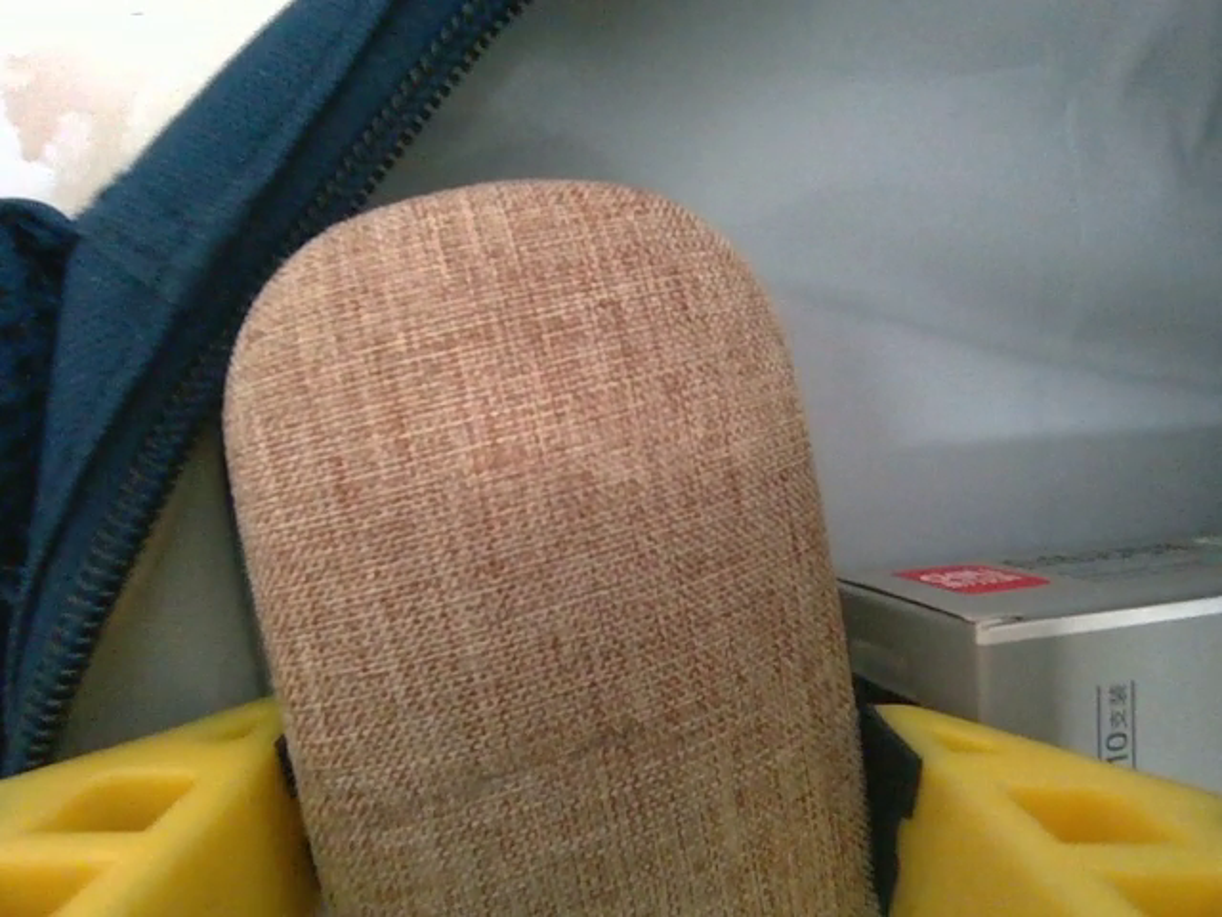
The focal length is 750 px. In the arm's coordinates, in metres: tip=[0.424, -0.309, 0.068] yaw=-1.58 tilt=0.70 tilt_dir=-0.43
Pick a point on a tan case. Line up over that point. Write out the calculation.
Tan case: at (516, 535)
Going straight down, the gripper lands at: (604, 739)
Error right in the image ≈ -0.016 m
Error up in the image ≈ 0.023 m
Image right, in the arm's axes = (cos(yaw), sin(yaw)) = (cos(-1.58), sin(-1.58)) = (-0.009, -1.000)
Image up, in the arm's axes = (-sin(yaw), cos(yaw)) = (1.000, -0.009)
Move = error right × image right + error up × image up = -0.016 × (-0.009, -1.000) + 0.023 × (1.000, -0.009) = (0.023, 0.016) m
Goal = tip + move = (0.424, -0.309) + (0.023, 0.016) = (0.447, -0.293) m
Distance to move = √(0.023² + 0.016²) = 0.028 m
Lined up before the move (within 0.02 m)? 0.028 ≥ 0.02, so no
